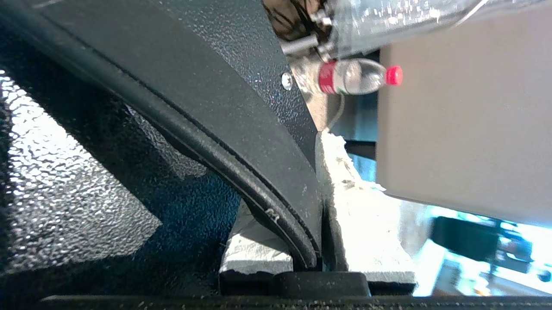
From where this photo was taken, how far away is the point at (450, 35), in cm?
50.3 cm.
